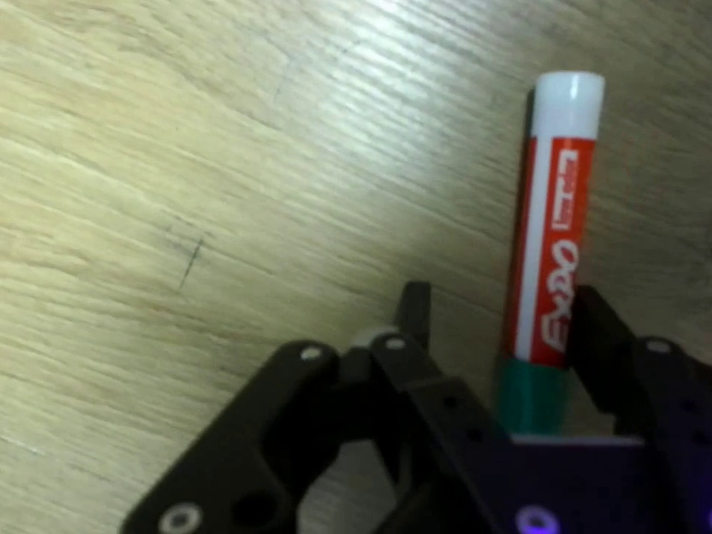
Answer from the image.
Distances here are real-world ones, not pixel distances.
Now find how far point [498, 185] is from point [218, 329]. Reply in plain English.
Best guess: 9.7 centimetres.
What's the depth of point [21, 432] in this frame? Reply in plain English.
Around 17.9 centimetres.
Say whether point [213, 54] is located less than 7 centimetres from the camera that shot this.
no
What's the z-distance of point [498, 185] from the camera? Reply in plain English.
Roughly 16.3 centimetres.
